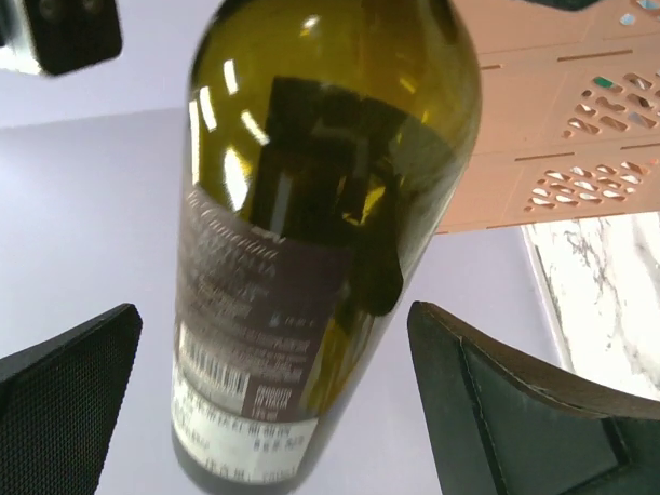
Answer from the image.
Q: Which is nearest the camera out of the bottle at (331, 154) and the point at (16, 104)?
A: bottle at (331, 154)
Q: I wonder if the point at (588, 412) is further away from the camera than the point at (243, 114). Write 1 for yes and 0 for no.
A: 0
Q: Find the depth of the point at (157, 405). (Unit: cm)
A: 60.8
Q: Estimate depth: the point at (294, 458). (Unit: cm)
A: 17.7
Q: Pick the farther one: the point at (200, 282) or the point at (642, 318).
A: point at (642, 318)
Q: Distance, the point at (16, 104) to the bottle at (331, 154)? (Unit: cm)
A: 84.8
